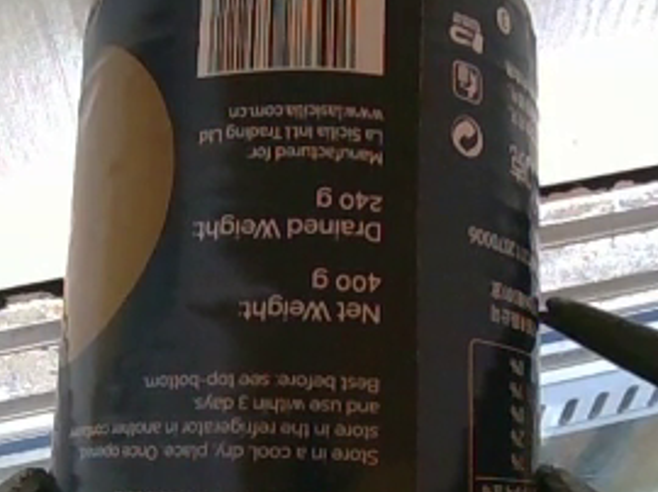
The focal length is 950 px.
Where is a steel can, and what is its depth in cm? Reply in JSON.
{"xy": [283, 274], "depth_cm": 11.3}
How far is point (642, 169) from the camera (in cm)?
23.5
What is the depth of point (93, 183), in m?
0.128
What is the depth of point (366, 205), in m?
0.115
